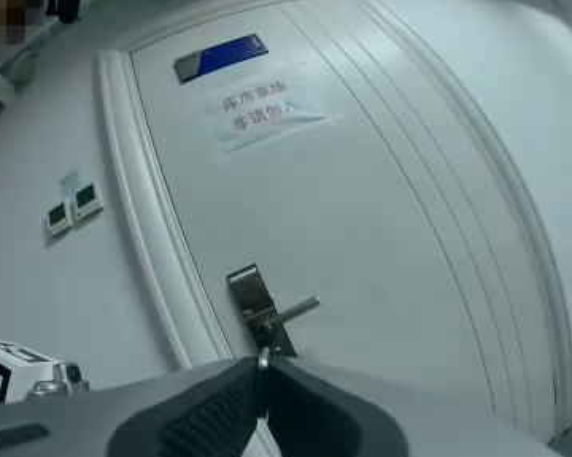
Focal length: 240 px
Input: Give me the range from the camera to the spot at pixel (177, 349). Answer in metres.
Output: Approx. 0.469 meters.
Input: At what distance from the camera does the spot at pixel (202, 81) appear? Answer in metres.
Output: Approx. 0.658 meters.
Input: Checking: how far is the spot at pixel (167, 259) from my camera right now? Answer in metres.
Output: Approx. 0.521 meters.
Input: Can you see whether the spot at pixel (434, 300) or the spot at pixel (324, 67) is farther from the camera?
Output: The spot at pixel (324, 67).
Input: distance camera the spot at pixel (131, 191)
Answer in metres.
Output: Approx. 0.546 meters.
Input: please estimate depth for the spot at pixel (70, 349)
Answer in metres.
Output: Approx. 0.451 meters.
